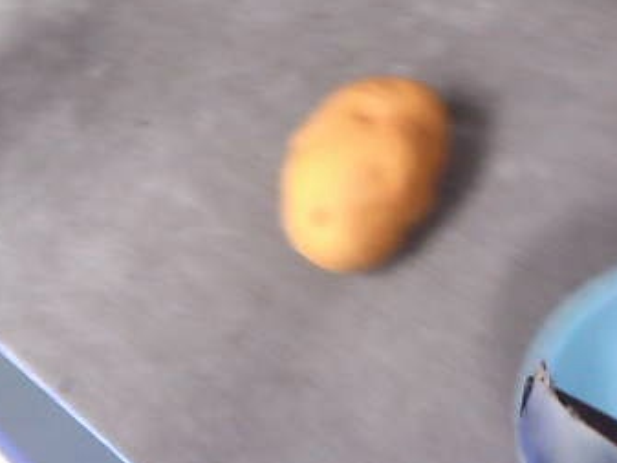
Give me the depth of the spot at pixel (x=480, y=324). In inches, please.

Close to 14.6 inches.

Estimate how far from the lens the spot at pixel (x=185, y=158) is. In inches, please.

The camera is 18.4 inches from the spot at pixel (x=185, y=158).

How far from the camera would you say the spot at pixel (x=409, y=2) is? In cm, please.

The depth is 45.3 centimetres.

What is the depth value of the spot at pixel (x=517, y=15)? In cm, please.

I'd say 42.5 centimetres.

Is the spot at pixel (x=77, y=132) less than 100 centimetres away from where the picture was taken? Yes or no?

Yes

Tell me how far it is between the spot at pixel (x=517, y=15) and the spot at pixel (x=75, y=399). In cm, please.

Just about 30.1 centimetres.

